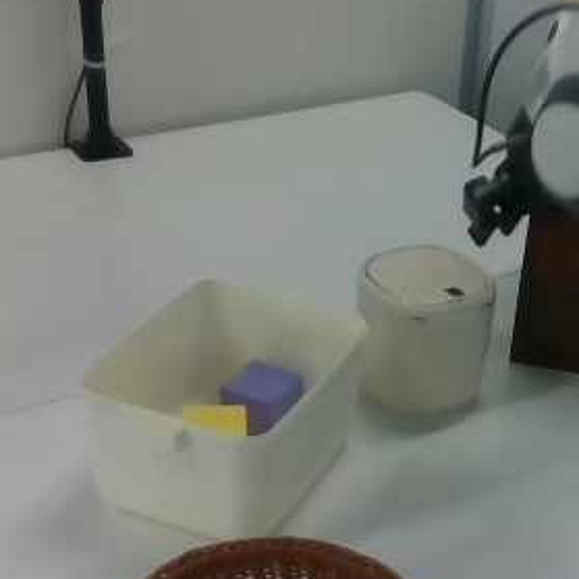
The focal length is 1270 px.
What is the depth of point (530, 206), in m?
1.164
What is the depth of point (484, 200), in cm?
108.6
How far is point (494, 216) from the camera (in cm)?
114.1
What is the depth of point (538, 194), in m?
1.142
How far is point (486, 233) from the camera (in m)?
1.170
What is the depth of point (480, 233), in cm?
116.6
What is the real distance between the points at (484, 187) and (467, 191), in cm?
1.5
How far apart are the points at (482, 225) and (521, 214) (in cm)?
6.4
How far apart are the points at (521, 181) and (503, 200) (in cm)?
4.2
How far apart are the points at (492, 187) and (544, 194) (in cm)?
6.9
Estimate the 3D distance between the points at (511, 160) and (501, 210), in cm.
6.7
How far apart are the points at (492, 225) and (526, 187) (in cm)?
5.7
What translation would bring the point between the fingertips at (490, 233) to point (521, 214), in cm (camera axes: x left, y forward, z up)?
-2.8, -2.2, 1.4
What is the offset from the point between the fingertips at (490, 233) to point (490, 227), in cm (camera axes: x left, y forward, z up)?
0.2, -5.2, -0.1
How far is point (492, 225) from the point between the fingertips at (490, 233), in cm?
5.4
